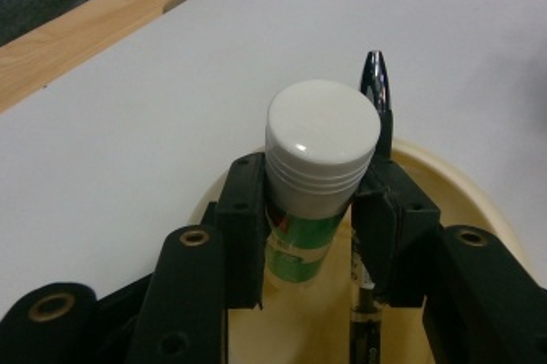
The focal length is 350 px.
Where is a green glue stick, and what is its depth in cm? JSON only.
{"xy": [322, 120], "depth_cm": 7.8}
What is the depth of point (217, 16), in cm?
30.7
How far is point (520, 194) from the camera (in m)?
0.220
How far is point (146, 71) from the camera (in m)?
0.268
